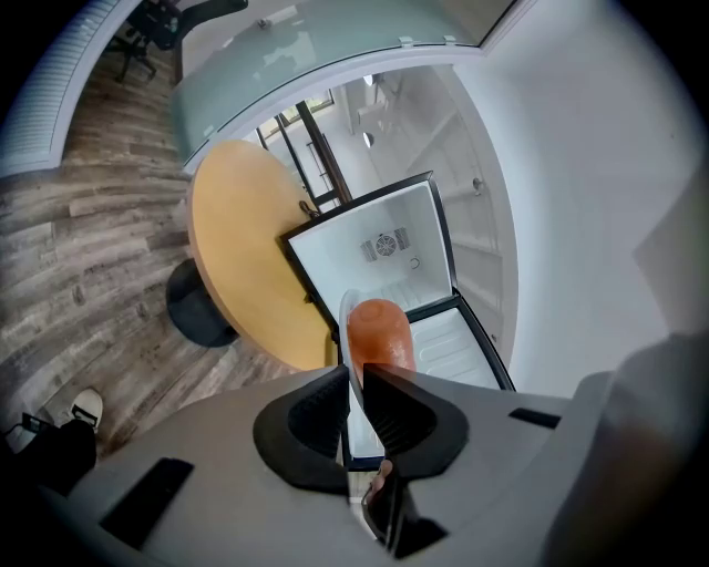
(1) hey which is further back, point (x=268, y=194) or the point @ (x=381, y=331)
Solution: Point (x=268, y=194).
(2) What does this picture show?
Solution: A wide-angle view from a gripper shows an orange-brown item in front of an open black and white cooler box, with a rounded wooden table, a wood-look floor and glass panels around it.
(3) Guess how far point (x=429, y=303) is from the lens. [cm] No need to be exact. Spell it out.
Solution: Fifty-three centimetres.
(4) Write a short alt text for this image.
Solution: A black gripper holds a clear container with something orange-brown in it near an open cooler box.
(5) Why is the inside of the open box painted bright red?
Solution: The inside of the open box isn't red; it's white.
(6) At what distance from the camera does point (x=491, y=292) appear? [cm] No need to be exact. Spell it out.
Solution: Two hundred sixty-seven centimetres.
